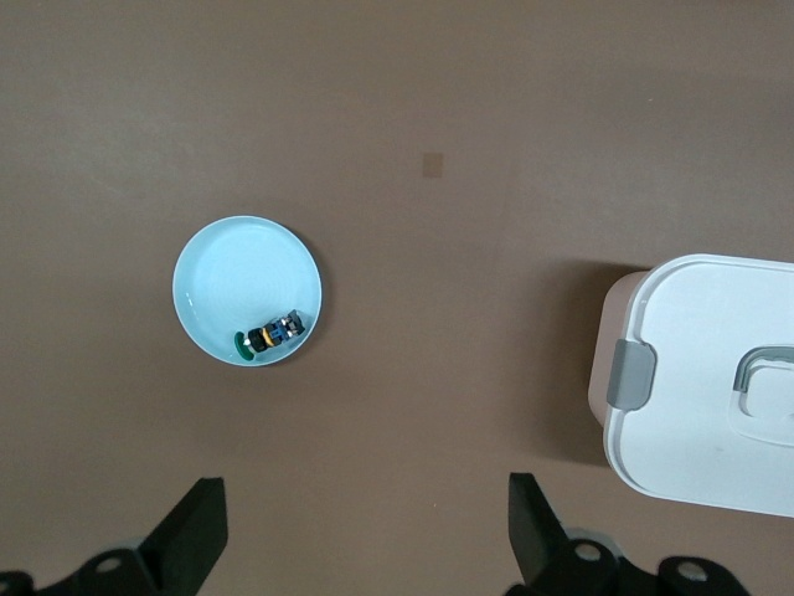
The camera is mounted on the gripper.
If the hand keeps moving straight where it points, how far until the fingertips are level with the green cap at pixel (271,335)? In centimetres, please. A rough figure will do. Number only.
41
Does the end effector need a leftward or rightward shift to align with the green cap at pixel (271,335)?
left
